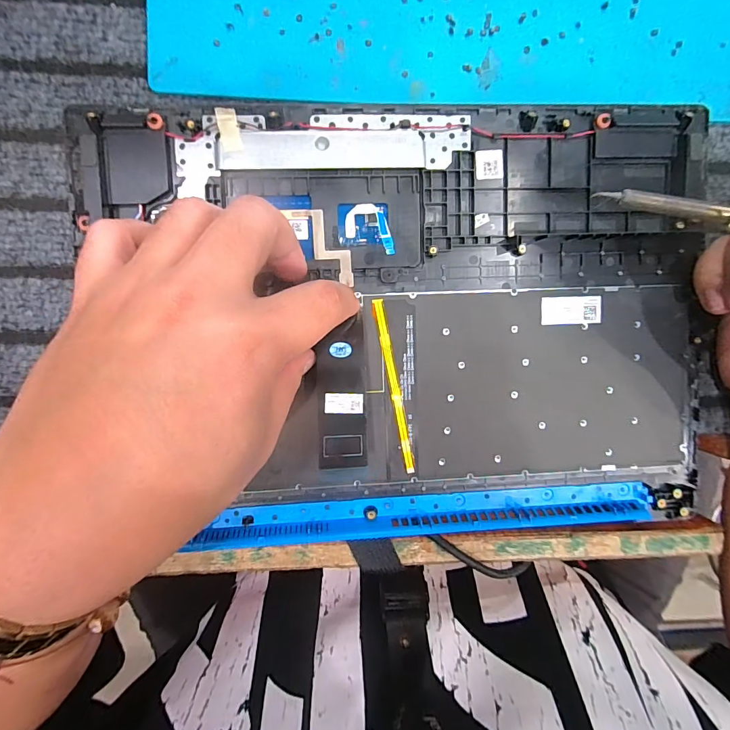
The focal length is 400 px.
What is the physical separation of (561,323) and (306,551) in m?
0.202

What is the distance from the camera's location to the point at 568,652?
25.7cm

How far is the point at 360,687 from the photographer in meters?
0.234

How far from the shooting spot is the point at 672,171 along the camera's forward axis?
22.5cm

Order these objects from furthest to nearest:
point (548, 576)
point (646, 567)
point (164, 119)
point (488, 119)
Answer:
point (646, 567) → point (548, 576) → point (488, 119) → point (164, 119)

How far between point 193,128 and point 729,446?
1.228ft

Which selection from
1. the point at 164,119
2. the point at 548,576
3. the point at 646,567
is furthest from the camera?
the point at 646,567

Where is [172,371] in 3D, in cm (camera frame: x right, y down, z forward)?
(-5.9, 0.2, 12.0)

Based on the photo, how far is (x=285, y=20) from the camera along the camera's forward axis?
196 mm

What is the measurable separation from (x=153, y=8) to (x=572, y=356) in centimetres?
29.7

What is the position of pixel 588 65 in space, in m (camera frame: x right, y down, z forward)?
(0.126, -0.171, 0.218)

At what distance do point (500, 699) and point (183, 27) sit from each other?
411 mm

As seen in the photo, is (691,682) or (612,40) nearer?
(612,40)

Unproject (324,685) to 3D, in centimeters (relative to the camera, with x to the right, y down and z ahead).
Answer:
(-2.4, 17.9, 23.6)

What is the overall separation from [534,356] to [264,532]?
0.184 metres

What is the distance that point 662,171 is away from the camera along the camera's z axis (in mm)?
228

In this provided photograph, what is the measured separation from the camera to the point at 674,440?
0.834 feet

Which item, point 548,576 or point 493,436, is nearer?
point 493,436

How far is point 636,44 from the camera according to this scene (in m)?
0.219

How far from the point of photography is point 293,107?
203 mm

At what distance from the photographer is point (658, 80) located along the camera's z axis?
0.730 feet

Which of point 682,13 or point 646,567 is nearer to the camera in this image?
point 682,13

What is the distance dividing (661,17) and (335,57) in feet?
0.614
